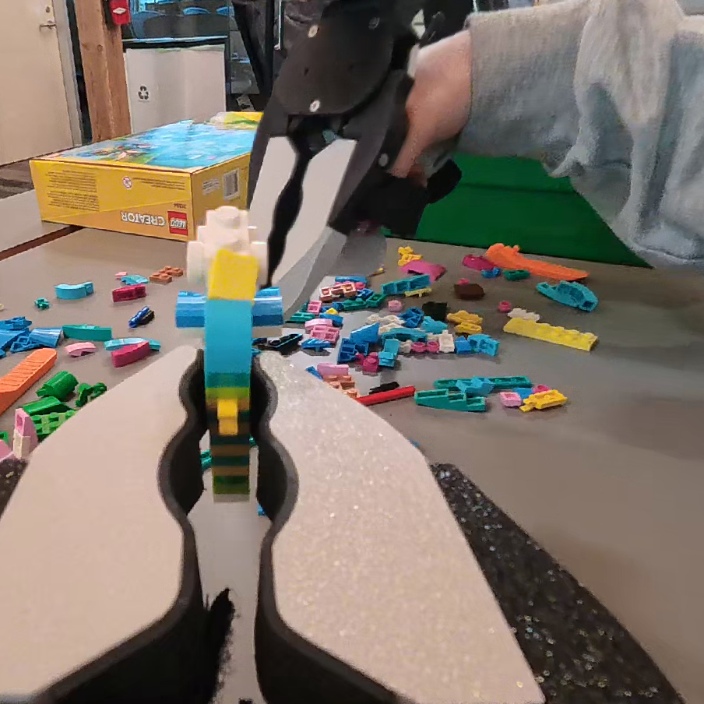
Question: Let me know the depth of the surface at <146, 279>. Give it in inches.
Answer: About 17.5 in.

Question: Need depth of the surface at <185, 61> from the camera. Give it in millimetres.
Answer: About 4345 mm.

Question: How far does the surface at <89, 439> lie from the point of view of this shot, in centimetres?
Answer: About 9.2 cm.

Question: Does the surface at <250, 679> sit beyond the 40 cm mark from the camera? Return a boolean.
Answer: False

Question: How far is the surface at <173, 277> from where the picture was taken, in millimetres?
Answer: About 475 mm.

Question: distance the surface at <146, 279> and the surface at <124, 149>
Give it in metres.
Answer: About 0.237 m.

